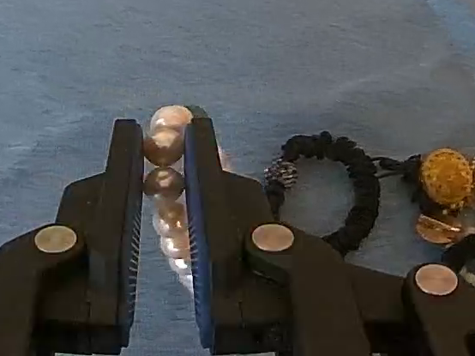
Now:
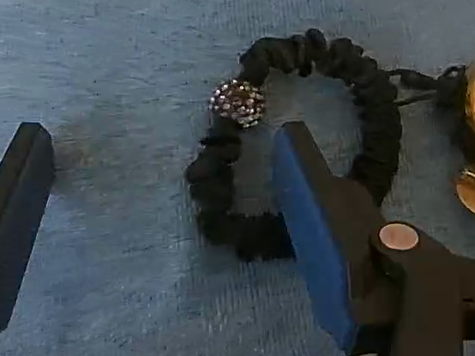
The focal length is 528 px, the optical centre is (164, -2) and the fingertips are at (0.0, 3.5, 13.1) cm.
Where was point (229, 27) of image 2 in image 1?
[275, 129]
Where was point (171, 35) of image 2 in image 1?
[241, 133]
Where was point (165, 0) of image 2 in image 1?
[233, 112]
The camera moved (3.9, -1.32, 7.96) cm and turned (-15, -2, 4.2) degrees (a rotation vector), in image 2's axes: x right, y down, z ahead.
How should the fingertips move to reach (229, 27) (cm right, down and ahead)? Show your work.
Match in image 1: (275, 129)
Lens distortion: too large to triangulate
Depth ~ 14.5 cm
Right of the camera = (x - centre x) * depth / focal length = (229 - 164) * 14.5 / 528 = 1.8 cm
Down from the camera = (y - centre y) * depth / focal length = (27 - (-2)) * 14.5 / 528 = 0.8 cm
From the fingertips = (right, down, depth) - fingertips = (1.8, 0.8, 14.5) - (0.0, 3.5, 13.1) = (1.8, -2.7, 1.4) cm
If I closed now, would that point be between the fingertips? no
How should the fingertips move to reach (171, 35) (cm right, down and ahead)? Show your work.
Match in image 1: (241, 133)
Lens distortion: small
Without the rotation = (241, 133) rotated by (15, 2, -4.2) degrees = (262, -14)
Parallax in x = 262 - 171 = 91 px
Pixels from centre = 262 - 164 = 98 px
Depth = (focal length * move right - pixels from centre * move ahead) / parallax = (528 * 3.9 - 98 * 7.96) / 91 = (2059.2 - 780.08) / 91 = 1279.12 / 91 = 14.1 cm
Right of the camera = (x - centre x) * depth / focal length = (171 - 164) * 14.1 / 528 = 0.2 cm
Down from the camera = (y - centre y) * depth / focal length = (35 - (-2)) * 14.1 / 528 = 1.0 cm
From the fingertips = (right, down, depth) - fingertips = (0.2, 1.0, 14.1) - (0.0, 3.5, 13.1) = (0.2, -2.5, 1.0) cm
If I closed now, would that point be between the fingertips? no
